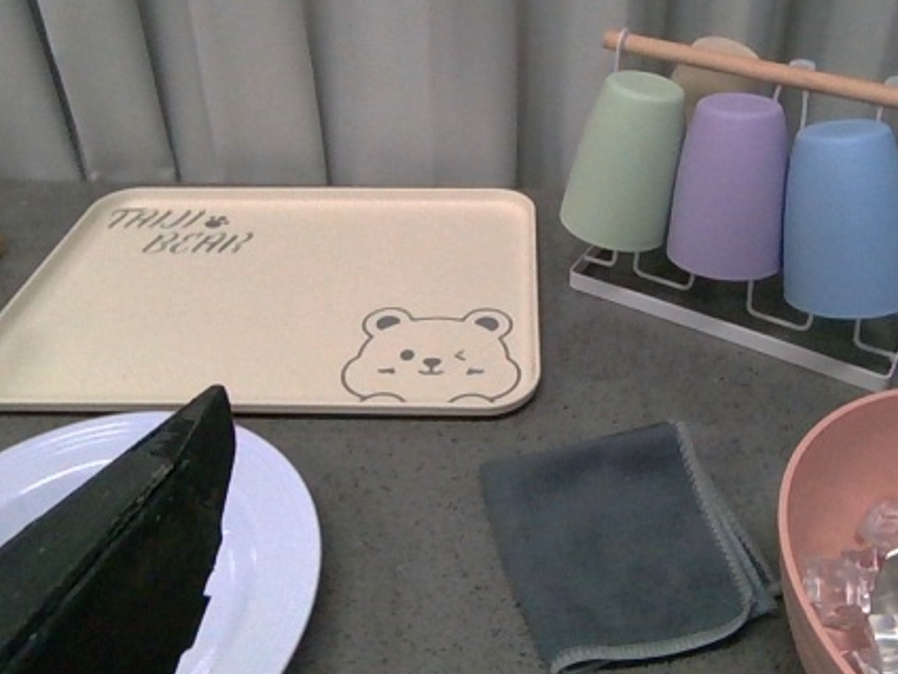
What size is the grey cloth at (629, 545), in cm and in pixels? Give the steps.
True size ≈ 12.0 cm
Edges: (508, 580), (732, 516)
Apparent size = √((732 - 508)² + (580 - 516)²) = 233 px
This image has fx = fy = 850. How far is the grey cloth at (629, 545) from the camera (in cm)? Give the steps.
Distance = focal length · true size / apparent size = 850 · 12.0 / 233 = 43.8 cm
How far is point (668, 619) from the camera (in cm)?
39.1
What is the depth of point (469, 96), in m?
0.734
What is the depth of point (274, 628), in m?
0.370
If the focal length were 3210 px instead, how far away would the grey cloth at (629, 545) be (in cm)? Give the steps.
Distance = focal length · true size / apparent size = 3210 · 12.0 / 233 = 165.3 cm
